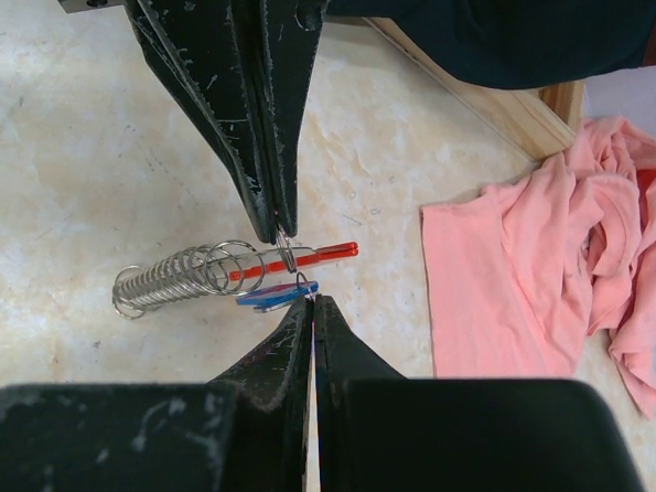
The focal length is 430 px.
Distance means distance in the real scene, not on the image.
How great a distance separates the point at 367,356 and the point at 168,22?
0.081 metres

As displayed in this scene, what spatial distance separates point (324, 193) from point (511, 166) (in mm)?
245

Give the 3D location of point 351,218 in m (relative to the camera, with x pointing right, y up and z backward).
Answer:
(0.019, 0.022, -0.357)

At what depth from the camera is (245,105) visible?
0.367ft

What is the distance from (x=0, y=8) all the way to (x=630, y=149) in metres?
0.632

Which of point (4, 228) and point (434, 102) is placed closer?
point (4, 228)

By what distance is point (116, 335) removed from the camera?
0.257 m

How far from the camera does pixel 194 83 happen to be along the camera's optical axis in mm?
102

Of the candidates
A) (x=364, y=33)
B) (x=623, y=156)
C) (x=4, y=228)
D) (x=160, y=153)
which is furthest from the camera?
(x=623, y=156)

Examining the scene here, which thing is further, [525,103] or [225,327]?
[525,103]

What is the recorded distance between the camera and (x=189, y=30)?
9.2cm

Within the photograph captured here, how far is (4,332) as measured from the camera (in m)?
0.231

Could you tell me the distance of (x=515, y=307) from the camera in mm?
422

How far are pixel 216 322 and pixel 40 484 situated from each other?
26.7cm

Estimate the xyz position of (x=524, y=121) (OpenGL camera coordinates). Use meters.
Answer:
(0.205, 0.129, -0.448)

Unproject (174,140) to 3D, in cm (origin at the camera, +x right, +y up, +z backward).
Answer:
(-10.5, 7.2, -29.5)

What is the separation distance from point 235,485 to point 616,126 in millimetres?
646

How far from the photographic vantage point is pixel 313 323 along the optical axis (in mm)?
116

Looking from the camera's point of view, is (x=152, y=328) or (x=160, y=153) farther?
(x=160, y=153)

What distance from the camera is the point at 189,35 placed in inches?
3.67

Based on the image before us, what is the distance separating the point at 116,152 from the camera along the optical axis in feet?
0.901

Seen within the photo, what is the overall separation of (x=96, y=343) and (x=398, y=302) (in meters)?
0.227

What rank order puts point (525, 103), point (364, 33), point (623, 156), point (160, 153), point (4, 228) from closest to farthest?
point (4, 228), point (160, 153), point (364, 33), point (525, 103), point (623, 156)
